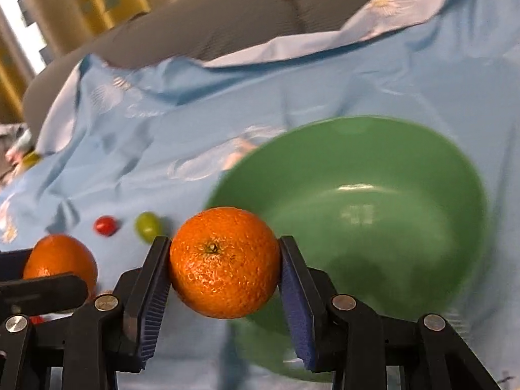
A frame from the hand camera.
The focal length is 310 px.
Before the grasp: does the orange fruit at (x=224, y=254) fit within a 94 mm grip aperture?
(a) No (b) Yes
b
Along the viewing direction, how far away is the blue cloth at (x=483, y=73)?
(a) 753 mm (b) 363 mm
b
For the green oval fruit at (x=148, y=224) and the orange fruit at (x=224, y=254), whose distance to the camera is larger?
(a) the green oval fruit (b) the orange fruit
a
